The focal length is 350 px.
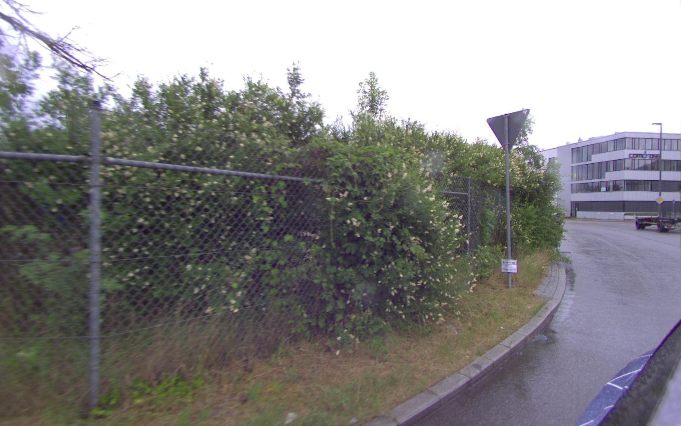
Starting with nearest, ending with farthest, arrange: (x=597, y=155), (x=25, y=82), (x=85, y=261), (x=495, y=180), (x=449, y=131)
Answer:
(x=85, y=261) < (x=25, y=82) < (x=449, y=131) < (x=495, y=180) < (x=597, y=155)

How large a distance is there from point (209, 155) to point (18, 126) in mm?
1528

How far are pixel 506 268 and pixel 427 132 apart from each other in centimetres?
292

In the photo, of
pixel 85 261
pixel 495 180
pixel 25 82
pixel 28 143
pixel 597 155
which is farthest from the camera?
pixel 597 155

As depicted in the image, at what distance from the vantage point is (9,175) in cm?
301

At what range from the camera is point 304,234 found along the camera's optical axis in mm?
4523

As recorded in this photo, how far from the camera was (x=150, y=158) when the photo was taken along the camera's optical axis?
311 cm

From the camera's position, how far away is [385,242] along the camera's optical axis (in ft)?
13.0

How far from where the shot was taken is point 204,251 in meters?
3.76

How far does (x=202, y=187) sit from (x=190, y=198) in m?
0.34

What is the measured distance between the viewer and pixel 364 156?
414 cm

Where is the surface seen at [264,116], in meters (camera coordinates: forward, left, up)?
(4.07, 0.83, 1.03)

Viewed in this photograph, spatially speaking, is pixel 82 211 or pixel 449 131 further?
pixel 449 131

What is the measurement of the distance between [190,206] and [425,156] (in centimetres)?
408

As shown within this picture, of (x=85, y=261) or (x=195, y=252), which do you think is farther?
(x=195, y=252)

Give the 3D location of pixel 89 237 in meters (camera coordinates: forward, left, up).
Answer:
(2.98, 2.09, -0.23)

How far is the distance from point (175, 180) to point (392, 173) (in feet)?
7.72

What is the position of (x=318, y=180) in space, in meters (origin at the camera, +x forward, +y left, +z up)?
(3.69, 0.19, 0.28)

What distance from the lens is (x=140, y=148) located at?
132 inches

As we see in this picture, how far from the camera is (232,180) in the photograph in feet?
11.4

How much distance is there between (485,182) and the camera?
7.54m

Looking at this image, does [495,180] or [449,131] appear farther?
[495,180]

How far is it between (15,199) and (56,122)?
0.72m
